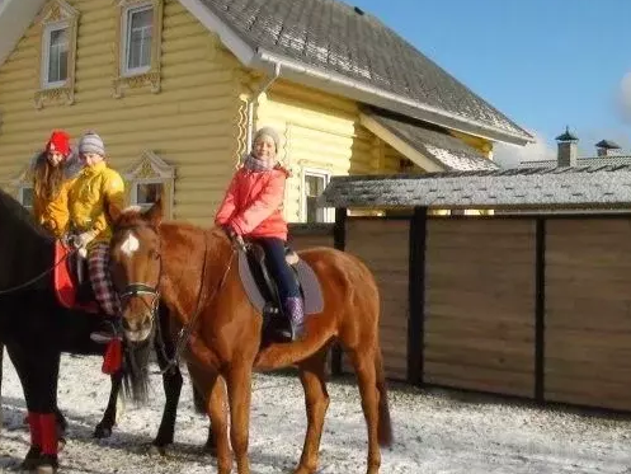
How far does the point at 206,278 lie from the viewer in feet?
15.8

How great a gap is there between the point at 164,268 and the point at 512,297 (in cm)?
542

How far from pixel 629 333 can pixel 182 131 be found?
24.4 feet

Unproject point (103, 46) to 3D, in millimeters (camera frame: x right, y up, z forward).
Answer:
(-3840, 3454, 13910)

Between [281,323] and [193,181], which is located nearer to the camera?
[281,323]

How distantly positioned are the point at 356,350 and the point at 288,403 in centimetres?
284

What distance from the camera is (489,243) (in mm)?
9174

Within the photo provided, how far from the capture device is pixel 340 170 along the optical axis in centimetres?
1343

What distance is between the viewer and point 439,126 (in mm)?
16083

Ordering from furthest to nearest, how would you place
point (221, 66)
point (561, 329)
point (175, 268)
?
point (221, 66) > point (561, 329) > point (175, 268)

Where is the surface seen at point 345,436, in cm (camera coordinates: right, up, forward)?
(27, -177, 704)

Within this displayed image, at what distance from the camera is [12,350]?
5.54 meters

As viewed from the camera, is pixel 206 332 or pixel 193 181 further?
pixel 193 181

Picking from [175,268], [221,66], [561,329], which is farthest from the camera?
[221,66]

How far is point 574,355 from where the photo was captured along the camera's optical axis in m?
8.65

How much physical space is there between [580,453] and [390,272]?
342 centimetres

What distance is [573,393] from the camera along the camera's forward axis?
863 cm

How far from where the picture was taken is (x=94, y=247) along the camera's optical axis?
5.64 m

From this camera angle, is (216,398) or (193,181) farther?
(193,181)

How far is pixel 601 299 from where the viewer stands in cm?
851

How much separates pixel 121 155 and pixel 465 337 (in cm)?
708

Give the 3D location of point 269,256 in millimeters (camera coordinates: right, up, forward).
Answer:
(-305, -126, 5181)

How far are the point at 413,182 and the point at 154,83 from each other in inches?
220
